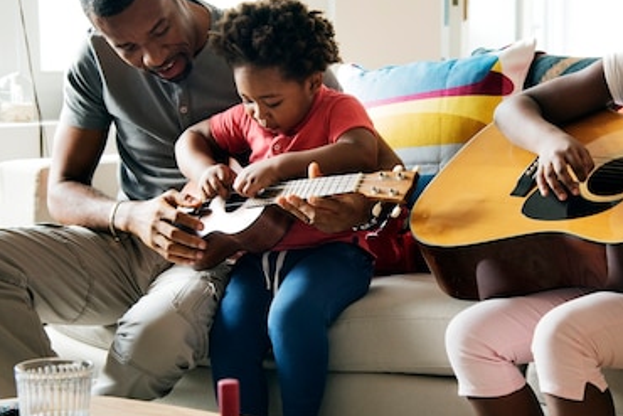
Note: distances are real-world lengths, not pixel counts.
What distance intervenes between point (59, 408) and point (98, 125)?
109 centimetres

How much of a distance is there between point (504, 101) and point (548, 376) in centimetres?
62

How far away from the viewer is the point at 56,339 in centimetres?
228

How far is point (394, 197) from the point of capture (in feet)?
5.25

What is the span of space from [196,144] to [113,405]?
68cm

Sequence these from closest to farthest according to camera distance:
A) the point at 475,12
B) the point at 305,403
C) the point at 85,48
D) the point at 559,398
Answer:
the point at 559,398 → the point at 305,403 → the point at 85,48 → the point at 475,12

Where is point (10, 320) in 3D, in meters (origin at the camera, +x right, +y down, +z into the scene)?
(-0.52, 0.19, 1.96)

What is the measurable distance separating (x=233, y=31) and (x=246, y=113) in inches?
7.1

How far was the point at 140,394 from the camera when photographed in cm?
191

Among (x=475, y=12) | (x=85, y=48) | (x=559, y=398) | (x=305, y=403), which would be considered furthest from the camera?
(x=475, y=12)

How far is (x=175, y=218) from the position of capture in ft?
6.35

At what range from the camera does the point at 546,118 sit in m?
1.90

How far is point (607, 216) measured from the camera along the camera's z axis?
5.28 feet

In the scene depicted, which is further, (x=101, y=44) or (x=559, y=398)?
(x=101, y=44)

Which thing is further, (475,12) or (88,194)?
(475,12)

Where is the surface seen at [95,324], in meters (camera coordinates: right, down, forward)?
(-0.41, 0.22, 2.13)

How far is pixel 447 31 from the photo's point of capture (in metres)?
4.13

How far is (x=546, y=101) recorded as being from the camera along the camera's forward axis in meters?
1.90

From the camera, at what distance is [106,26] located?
199 centimetres

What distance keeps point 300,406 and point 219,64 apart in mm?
682

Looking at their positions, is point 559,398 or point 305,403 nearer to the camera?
point 559,398

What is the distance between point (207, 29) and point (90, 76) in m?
0.25

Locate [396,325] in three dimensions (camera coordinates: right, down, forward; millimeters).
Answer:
(143, 198, 1872)
